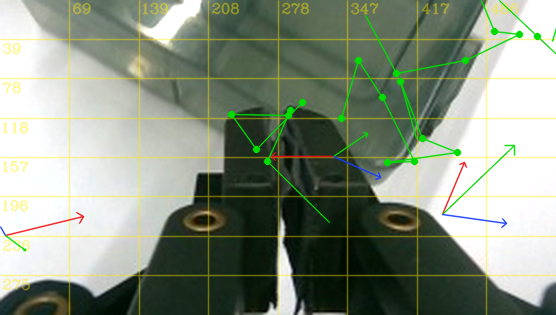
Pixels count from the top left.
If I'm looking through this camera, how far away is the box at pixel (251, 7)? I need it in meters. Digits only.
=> 0.167
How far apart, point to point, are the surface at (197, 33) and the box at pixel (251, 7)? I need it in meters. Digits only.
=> 0.051
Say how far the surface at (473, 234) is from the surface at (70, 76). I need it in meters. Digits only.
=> 0.148
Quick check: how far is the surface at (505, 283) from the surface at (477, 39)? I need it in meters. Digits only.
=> 0.086
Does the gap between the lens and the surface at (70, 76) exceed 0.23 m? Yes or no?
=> no
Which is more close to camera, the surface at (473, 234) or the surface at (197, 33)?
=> surface at (197, 33)
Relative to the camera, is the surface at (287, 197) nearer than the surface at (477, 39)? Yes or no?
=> yes
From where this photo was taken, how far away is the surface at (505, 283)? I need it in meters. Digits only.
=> 0.155
